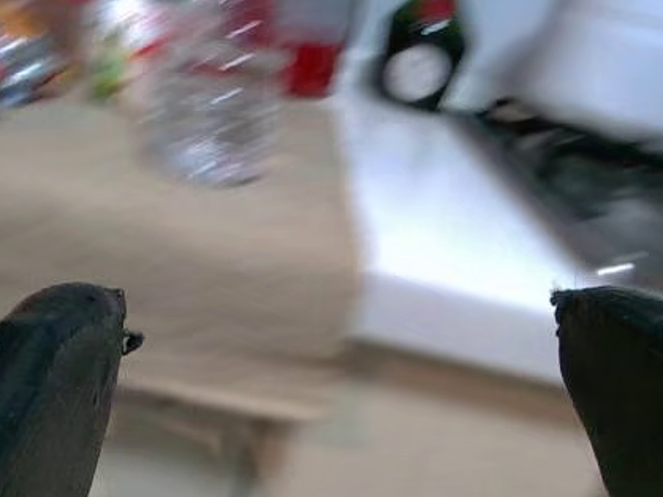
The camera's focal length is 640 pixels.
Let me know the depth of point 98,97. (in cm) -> Around 37.4 cm
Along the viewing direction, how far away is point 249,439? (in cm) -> Around 31.2 cm
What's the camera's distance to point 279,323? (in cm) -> Around 26.0 cm
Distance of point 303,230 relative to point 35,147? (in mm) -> Around 126 mm
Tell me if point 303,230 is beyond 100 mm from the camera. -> Yes
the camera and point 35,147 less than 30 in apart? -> Yes
